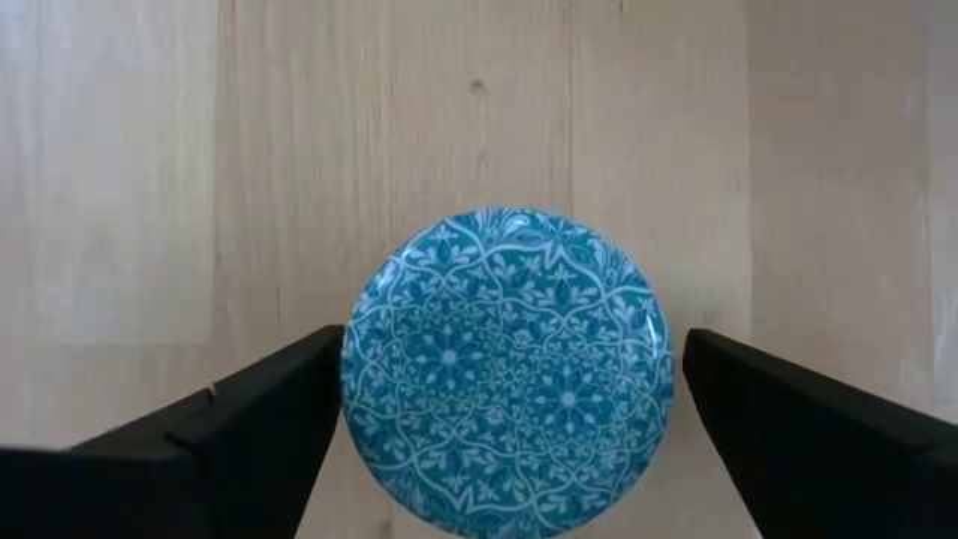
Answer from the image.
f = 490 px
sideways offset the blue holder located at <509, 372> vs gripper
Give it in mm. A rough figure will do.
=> My estimate is 5 mm left.
